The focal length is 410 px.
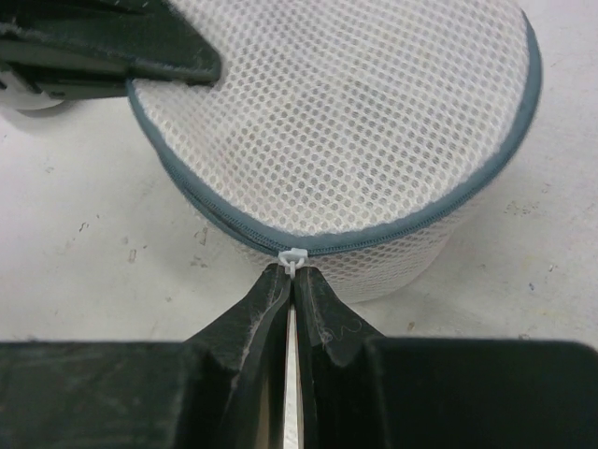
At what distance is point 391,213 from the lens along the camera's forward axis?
0.142 metres

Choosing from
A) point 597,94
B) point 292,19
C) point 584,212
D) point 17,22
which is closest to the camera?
point 17,22

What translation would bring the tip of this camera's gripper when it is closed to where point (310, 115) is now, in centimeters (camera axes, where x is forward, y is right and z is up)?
(0.9, 0.7, 6.1)

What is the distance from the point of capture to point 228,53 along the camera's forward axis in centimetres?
17.3

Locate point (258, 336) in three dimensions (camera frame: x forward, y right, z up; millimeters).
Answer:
(82, -8, -23)

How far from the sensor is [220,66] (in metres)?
0.167

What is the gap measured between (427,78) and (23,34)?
0.149 m

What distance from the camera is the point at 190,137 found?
15.7 cm

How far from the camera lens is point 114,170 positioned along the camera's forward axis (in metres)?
0.359

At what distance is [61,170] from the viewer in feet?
1.236

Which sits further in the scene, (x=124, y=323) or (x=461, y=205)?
(x=124, y=323)

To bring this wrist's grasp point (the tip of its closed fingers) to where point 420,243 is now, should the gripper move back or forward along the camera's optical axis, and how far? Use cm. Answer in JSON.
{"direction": "forward", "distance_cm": 2.0}

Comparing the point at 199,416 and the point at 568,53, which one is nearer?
the point at 199,416

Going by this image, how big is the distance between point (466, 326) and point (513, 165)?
11.5 centimetres

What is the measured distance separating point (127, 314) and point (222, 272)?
0.260ft

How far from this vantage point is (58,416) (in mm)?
30

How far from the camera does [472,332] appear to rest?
0.238m

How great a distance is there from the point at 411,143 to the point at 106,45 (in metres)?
0.121

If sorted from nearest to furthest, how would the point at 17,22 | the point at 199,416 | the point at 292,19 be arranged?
the point at 199,416
the point at 17,22
the point at 292,19

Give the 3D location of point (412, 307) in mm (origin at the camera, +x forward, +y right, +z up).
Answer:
(252, 71, -51)

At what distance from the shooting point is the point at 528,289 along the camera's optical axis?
239mm

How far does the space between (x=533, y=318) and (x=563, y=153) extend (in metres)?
0.114

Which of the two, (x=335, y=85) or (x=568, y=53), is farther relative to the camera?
(x=568, y=53)

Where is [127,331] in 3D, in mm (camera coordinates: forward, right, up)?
(294, -125, -78)

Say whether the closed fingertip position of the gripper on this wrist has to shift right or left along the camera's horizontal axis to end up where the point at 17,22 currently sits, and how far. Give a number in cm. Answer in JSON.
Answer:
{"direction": "left", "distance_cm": 9.8}

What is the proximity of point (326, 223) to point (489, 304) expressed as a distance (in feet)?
0.495

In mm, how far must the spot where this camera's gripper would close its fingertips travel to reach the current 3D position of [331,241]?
20
